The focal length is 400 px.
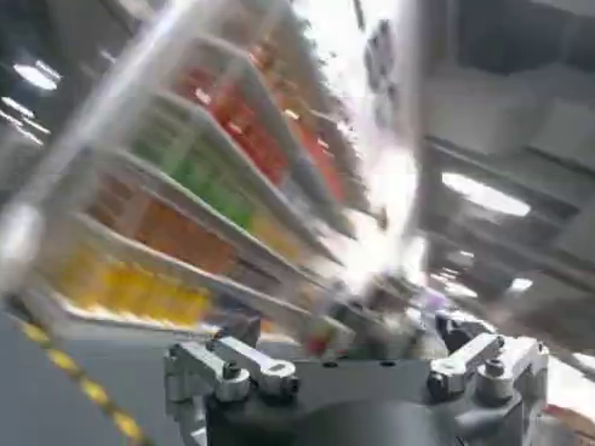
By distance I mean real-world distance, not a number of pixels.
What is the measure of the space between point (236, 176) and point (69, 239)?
3.107ft

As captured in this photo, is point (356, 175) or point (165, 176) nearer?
point (165, 176)

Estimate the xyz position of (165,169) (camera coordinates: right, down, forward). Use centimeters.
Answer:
(-53.0, -21.7, 168.0)

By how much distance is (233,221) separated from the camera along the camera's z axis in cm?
247.3

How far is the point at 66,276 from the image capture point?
5.125 feet

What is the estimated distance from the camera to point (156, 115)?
5.721 ft

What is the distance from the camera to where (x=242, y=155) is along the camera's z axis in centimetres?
204.3

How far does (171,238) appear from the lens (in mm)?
2001

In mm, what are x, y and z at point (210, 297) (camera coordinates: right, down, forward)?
(-558, 483, 2649)

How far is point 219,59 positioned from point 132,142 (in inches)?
19.89

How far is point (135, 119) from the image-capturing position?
5.489 feet

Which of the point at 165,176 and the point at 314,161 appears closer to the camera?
the point at 165,176

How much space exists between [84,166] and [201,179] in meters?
0.53

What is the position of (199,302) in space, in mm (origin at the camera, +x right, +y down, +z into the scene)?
(-601, 492, 2535)

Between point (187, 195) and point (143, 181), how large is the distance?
25.6cm

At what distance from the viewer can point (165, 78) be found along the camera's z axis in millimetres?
1715

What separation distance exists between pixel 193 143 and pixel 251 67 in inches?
16.55

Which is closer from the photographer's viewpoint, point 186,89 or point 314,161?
point 186,89

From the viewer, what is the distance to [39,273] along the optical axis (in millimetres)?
1560

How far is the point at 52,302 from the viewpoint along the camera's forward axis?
4.855 ft

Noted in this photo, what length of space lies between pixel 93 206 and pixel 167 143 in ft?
1.23
